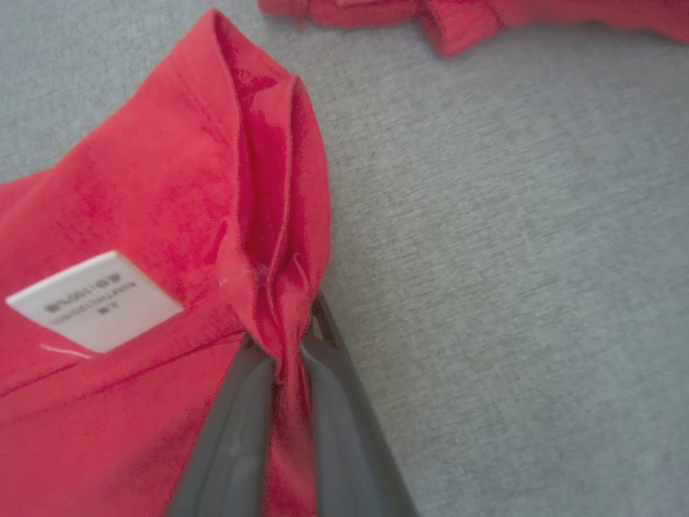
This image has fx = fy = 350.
[INFO] 3D dist point (181, 25) to point (25, 21): 8.3 cm
[INFO] distance between point (409, 319) and point (581, 435): 5.8 cm
[INFO] point (25, 21) camera distance: 14.6 cm
